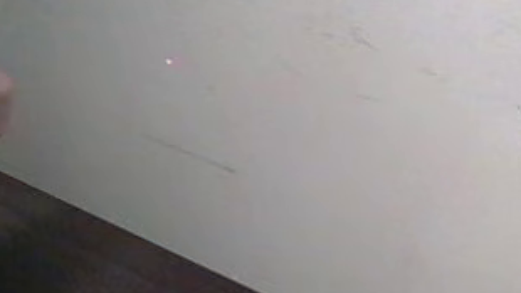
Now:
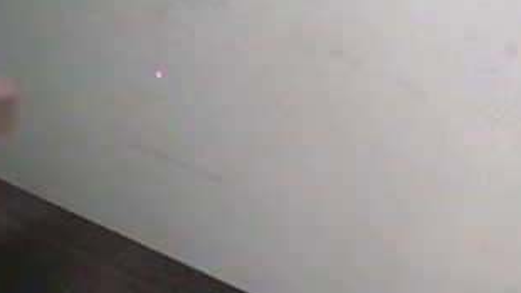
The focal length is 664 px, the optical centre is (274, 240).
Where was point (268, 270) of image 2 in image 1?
[281, 264]
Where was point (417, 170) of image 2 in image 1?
[438, 163]
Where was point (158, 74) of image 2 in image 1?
[169, 61]
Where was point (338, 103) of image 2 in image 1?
[356, 92]
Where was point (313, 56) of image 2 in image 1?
[330, 42]
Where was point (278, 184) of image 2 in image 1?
[292, 176]
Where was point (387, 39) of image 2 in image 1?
[409, 25]
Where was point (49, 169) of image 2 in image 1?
[55, 159]
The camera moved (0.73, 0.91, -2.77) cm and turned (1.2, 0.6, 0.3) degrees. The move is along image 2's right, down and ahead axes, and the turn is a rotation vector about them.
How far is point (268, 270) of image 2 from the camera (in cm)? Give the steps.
In image 1: (281, 264)
Lens distortion: small
Without the rotation = (281, 264) rotated by (-1.2, -0.6, -0.3) degrees = (274, 278)
Disparity in y = 278 − 270 = 8 px, too small to triangulate
Estimated depth ≈ 79.2 cm
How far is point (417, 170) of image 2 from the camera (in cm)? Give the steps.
In image 1: (438, 163)
Lens distortion: small
Without the rotation = (438, 163) rotated by (-1.2, -0.6, -0.3) degrees = (430, 176)
Disparity in x = 430 − 417 = 13 px
Pixels from centre = 430 − 274 = 156 px
Depth = (focal length × move right − pixels from centre × move ahead) ÷ disparity = (664 × 0.73 − 156 × (-2.77)) ÷ 13 = (484.72 − (-432.12)) ÷ 13 = 916.84 ÷ 13 = 70.5 cm
